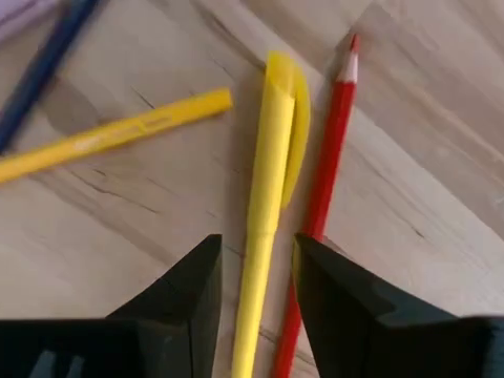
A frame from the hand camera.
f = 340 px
When the yellow pen near [287, 106] is pulled away from the yellow pencil near [121, 131], which side of the yellow pen near [287, 106] goes first, right or left?
Answer:
right
Facing the camera, which way do I nudge the yellow pencil near [121, 131] so it gets nearer the yellow pen near [287, 106], my right or left?
Answer:
left
If a curtain were drawn across the photo starting from the left edge, would the red pencil near [344, 84] be hidden before the centre is?
Answer:
no
